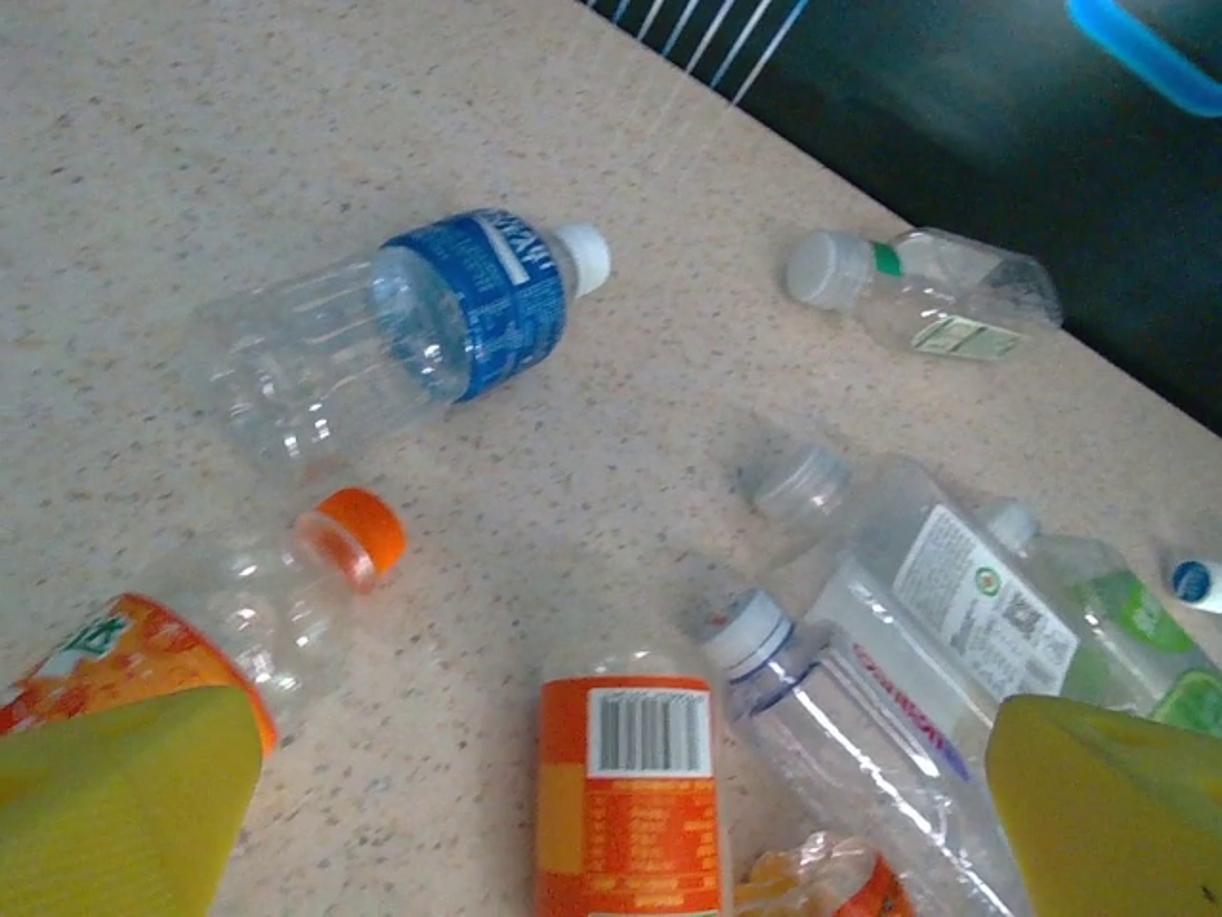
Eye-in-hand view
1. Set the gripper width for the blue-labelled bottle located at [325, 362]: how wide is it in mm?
57 millimetres
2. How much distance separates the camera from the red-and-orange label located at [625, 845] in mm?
198 millimetres
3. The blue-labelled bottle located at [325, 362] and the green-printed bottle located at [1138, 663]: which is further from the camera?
the green-printed bottle
